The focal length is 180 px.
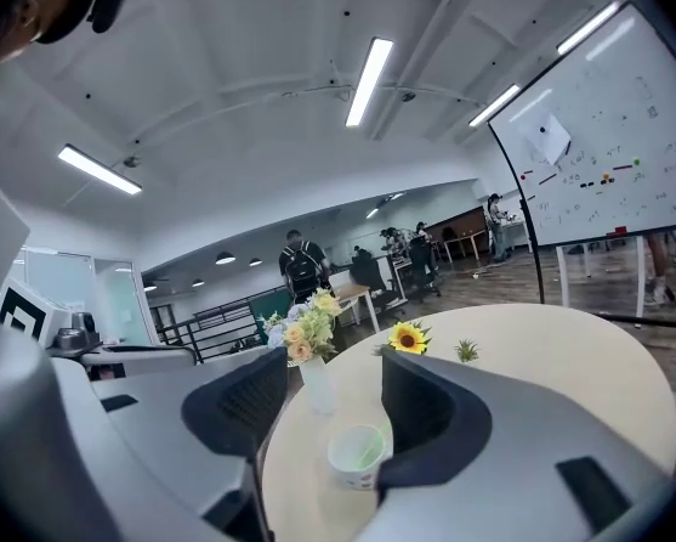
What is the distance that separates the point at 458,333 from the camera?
585mm

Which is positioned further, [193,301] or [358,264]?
[193,301]

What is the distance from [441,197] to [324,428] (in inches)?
225.77

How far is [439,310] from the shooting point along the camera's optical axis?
7.649ft

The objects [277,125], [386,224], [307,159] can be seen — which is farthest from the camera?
[386,224]

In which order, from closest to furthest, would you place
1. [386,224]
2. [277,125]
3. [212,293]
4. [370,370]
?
[370,370], [277,125], [212,293], [386,224]

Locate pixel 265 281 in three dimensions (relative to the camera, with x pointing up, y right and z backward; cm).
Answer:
(-26.9, -181.4, -439.1)

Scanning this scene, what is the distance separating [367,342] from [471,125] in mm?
3930

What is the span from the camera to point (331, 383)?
568mm

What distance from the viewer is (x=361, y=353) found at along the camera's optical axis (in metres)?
0.70

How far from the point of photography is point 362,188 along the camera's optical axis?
3061 millimetres

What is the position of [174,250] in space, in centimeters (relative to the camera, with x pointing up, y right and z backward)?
(30.0, -274.0, -244.3)

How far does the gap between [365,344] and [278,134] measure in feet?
11.12

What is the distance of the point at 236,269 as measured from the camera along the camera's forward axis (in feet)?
14.03

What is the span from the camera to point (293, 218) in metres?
2.85

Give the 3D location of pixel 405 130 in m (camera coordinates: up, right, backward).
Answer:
(2.859, 1.411, -3.044)

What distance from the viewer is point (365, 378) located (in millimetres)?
539

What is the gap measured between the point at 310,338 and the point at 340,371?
1.125 feet

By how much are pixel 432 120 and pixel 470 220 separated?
2.69 metres

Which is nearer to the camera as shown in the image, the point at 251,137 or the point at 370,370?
the point at 370,370

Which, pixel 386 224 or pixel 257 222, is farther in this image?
pixel 386 224

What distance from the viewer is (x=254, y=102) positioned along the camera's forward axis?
1.25m

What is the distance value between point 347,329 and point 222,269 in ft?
11.52
